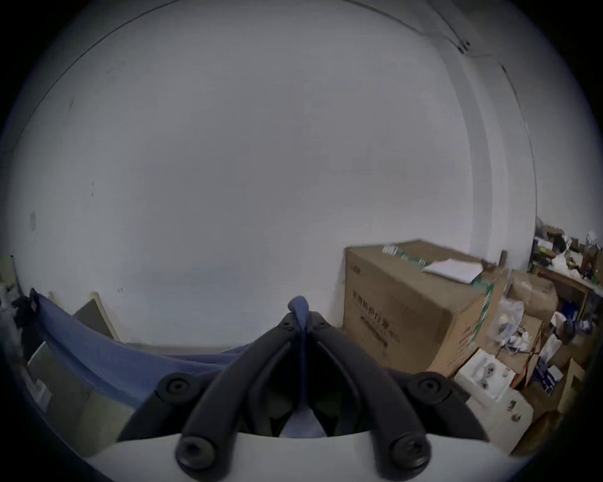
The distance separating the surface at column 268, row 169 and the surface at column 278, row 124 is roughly 209 mm.
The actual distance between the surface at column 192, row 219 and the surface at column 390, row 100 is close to 1200 mm.
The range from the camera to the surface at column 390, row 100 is 724 mm.
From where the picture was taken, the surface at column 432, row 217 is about 943 mm away.
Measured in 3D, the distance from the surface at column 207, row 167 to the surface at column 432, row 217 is 1282 mm.
